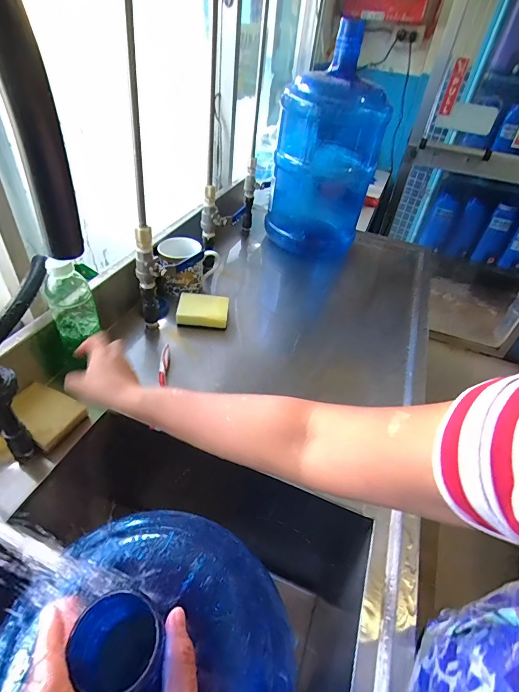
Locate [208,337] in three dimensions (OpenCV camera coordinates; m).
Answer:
(-0.101, -0.018, 0.735)

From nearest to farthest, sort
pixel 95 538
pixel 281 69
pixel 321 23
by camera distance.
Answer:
pixel 95 538
pixel 281 69
pixel 321 23

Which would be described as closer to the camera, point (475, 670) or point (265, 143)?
point (475, 670)

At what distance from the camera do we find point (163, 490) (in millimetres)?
736

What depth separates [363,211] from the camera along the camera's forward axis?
4.624 feet

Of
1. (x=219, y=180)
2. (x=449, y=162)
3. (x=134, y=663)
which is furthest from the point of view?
(x=449, y=162)

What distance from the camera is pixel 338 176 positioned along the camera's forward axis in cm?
110.7

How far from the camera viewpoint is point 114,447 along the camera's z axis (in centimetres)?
65.8

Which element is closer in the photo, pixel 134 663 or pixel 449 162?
pixel 134 663

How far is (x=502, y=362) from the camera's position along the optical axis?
202.5cm

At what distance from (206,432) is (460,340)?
205.8 centimetres

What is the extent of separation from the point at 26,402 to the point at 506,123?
8.660ft

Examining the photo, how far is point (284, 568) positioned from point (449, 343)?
1.749m

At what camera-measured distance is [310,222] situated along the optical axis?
1.105 metres

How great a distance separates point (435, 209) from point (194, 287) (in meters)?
2.124

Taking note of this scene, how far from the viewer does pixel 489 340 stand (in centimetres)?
204.8

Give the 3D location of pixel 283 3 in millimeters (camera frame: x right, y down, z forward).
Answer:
(70, -999, 1073)

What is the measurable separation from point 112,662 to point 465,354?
2183 mm

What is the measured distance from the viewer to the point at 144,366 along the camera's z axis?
2.430ft

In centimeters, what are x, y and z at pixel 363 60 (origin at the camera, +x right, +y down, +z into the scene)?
(45.4, -123.7, 159.8)

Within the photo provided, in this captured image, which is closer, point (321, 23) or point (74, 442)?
point (74, 442)

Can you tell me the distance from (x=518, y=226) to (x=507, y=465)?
2751mm

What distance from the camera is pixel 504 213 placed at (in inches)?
92.15
